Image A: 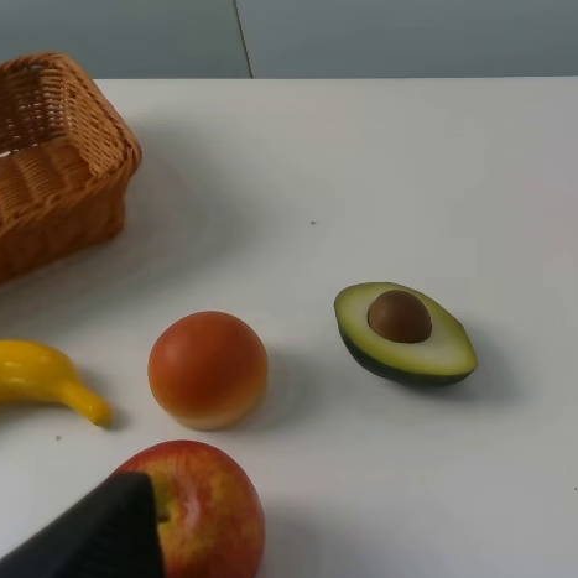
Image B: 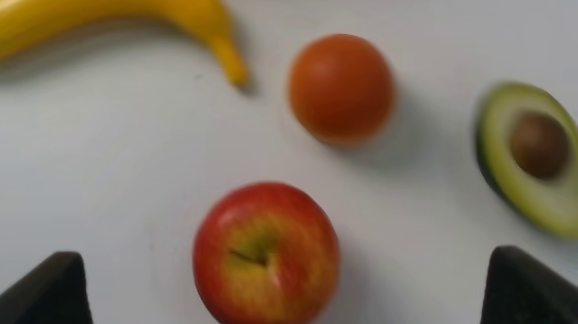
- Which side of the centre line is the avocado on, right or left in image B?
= right
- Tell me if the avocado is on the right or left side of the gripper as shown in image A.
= right
